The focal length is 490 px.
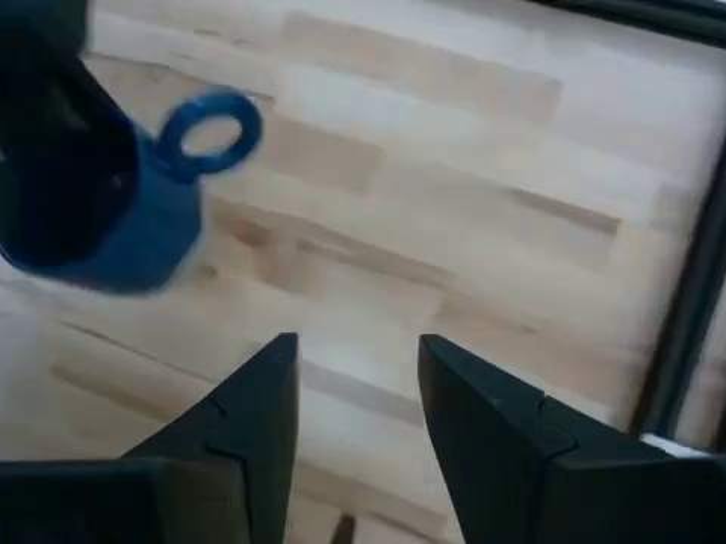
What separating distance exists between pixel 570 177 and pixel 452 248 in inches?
3.99

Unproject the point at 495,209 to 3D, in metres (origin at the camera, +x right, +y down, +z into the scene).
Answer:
(0.099, -0.047, 0.379)

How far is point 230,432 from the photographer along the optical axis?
6.4 cm

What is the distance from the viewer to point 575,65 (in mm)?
382

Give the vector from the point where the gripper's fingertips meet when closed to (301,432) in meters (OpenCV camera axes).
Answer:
(-0.049, 0.106, 0.267)

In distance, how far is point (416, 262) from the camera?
0.380m

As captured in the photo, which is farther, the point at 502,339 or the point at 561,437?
the point at 502,339

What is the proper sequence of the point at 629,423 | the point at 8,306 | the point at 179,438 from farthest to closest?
the point at 8,306, the point at 629,423, the point at 179,438

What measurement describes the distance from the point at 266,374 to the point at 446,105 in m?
0.346

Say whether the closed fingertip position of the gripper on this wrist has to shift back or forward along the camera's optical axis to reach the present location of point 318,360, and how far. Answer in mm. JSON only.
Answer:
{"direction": "forward", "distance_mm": 270}

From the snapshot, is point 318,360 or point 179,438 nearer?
point 179,438

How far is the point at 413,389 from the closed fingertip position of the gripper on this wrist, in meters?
0.276

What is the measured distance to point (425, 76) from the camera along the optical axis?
0.388 metres

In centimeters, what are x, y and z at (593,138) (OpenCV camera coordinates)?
(17.0, -10.0, 37.8)

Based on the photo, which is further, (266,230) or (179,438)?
(266,230)

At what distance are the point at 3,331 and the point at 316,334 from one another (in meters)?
0.272

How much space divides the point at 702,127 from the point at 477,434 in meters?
0.396

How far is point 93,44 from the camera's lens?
40.6cm

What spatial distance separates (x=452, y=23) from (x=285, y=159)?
0.169 meters

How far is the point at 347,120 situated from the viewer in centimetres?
38.9

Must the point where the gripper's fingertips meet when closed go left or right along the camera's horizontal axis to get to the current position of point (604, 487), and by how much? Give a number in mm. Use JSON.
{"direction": "right", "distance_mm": 22}

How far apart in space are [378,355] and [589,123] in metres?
0.235

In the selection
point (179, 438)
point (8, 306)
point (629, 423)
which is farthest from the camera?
point (8, 306)

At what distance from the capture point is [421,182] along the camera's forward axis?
38.3 cm

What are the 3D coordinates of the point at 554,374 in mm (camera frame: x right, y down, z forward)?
(138, 74, 370)

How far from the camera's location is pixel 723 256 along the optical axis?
0.359 meters

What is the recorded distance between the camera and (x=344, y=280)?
1.253 feet
